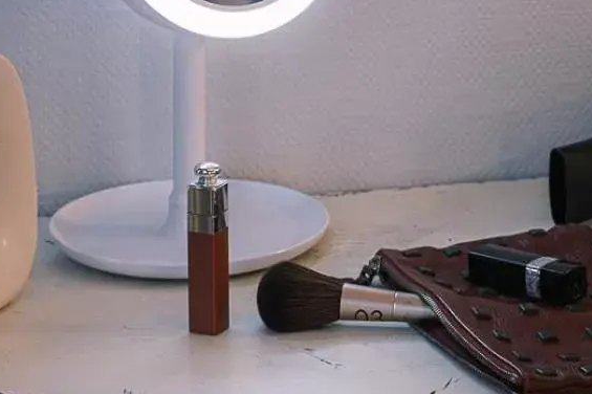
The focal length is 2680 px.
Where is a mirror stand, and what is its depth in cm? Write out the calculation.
Position in the image: (162, 204)
Opposite edges: (50, 224), (319, 201)
Apparent size = sqrt((319 - 50)^2 + (224 - 201)^2) = 270 px
Real size: about 15.4 cm
Depth = focal length * real size / apparent size = 2680 * 15.4 / 270 = 152.9 cm
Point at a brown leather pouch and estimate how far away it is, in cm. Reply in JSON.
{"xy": [572, 333], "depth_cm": 135.5}
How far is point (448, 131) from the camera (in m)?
1.694
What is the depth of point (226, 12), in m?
1.482
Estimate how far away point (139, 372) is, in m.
1.336
